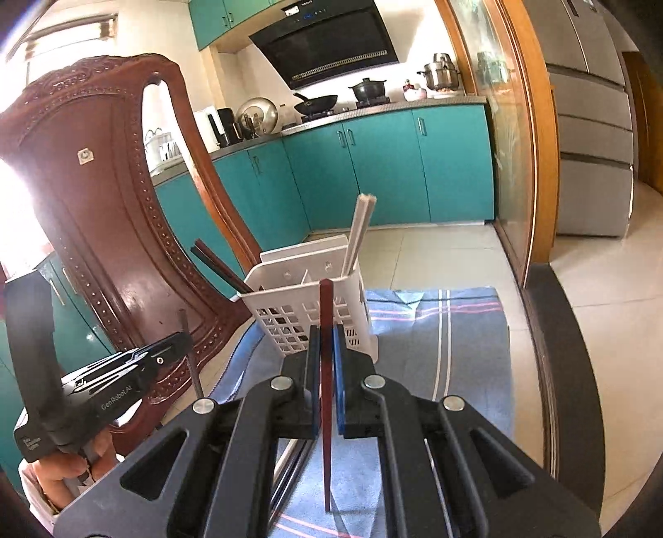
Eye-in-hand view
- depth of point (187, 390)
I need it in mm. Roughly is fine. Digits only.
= 314
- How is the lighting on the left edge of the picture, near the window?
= Very bright and overexposed
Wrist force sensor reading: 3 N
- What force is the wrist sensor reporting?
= The wrist sensor is reporting a force of 3 N.
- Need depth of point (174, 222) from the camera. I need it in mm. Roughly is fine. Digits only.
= 855
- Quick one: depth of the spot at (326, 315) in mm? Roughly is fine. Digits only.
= 116
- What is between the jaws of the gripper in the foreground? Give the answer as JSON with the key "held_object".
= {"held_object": "reddish-brown chopstick"}
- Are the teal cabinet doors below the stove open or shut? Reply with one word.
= Shut
